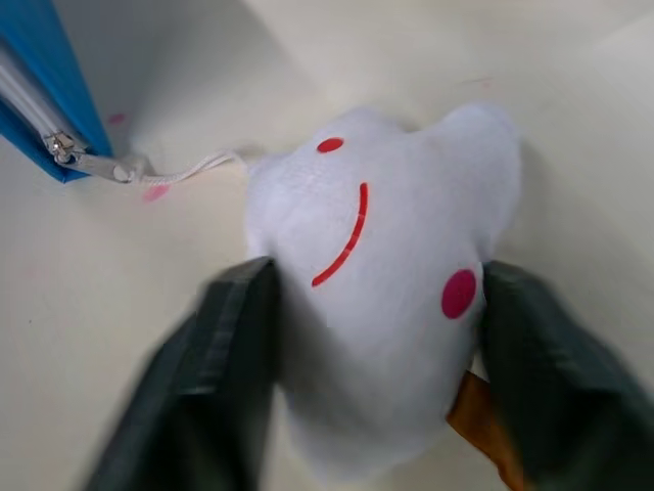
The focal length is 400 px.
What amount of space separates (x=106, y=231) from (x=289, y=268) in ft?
0.261

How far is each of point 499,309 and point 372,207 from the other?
0.104 ft

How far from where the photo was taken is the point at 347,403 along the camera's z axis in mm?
78

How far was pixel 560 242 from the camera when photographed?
0.114 m

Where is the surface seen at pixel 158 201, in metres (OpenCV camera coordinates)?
(-0.056, -0.013, 0.136)

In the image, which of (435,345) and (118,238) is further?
(118,238)

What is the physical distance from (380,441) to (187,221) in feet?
0.294

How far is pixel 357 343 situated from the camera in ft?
0.247

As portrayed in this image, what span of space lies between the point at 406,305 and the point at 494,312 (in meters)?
0.018

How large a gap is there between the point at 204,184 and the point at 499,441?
111 millimetres

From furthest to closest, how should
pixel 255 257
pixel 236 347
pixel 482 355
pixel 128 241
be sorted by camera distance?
pixel 128 241, pixel 255 257, pixel 482 355, pixel 236 347

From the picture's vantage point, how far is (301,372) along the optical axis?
0.084 m

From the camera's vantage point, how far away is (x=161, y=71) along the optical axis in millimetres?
150

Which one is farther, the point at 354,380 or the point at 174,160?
the point at 174,160

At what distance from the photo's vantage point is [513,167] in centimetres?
11.1

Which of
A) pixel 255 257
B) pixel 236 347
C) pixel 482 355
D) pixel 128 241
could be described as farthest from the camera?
pixel 128 241

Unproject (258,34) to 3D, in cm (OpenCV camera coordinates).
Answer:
(-2.6, -8.0, 15.6)

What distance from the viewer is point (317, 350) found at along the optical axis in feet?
0.265

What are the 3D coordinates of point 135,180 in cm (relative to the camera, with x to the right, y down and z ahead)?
(-6.6, -2.1, 13.9)

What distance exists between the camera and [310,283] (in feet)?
0.272

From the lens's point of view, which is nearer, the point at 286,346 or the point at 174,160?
the point at 286,346

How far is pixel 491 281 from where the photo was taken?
0.265ft
